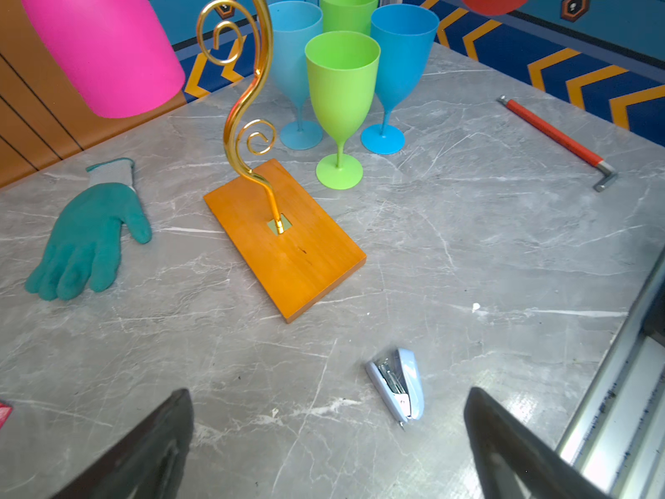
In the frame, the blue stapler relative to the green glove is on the right.
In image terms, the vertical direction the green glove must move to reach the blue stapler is down.
